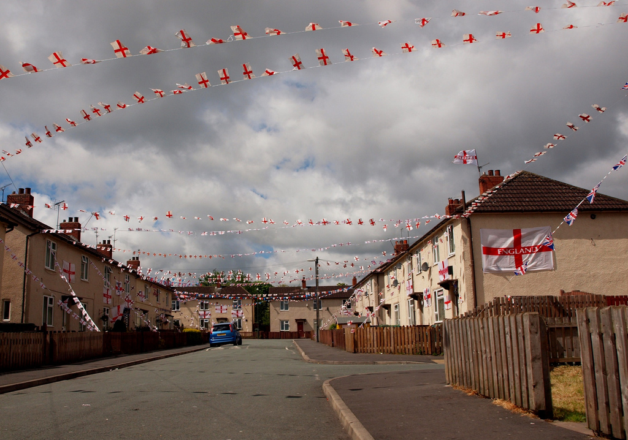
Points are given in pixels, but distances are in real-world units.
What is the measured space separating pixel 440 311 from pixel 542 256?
5.85m

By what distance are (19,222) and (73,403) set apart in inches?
639

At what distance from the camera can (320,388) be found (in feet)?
35.5

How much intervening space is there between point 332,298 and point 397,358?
169ft

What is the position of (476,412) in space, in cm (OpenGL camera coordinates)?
(208, -246, -662)

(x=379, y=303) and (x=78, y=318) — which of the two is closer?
(x=78, y=318)

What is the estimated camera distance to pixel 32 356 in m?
17.1

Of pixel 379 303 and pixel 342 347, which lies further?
pixel 379 303

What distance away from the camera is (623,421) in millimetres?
4746

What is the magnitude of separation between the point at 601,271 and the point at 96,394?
19123mm

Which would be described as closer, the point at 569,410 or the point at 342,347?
the point at 569,410

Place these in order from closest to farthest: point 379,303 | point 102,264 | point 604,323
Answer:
point 604,323
point 102,264
point 379,303

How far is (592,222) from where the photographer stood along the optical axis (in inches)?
837

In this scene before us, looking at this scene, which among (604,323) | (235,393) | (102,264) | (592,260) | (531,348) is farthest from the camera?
(102,264)

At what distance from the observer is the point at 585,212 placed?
21.2 m

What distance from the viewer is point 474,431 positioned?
18.5ft

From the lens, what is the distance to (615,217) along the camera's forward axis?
21359 millimetres

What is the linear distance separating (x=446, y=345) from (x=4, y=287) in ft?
66.9

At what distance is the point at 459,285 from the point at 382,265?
15.2 metres

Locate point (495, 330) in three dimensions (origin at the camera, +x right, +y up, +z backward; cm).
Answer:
(253, -154, -725)

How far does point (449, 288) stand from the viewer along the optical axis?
22.8 m

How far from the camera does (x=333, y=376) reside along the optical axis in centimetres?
1334

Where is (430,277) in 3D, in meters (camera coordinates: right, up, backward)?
(5.81, -2.87, -25.95)
